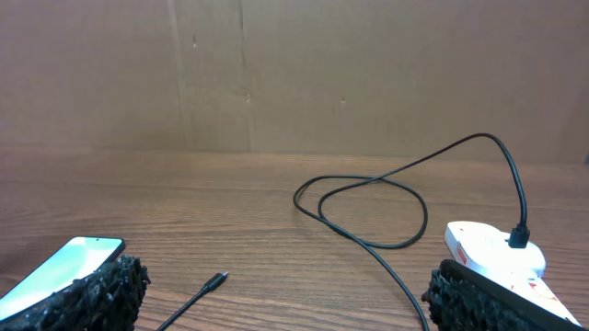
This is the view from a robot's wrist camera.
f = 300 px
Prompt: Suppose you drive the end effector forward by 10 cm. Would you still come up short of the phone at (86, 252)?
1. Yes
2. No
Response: 1. Yes

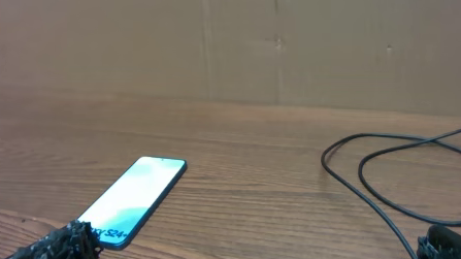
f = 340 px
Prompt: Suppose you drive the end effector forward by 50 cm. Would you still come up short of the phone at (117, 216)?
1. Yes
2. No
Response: 2. No

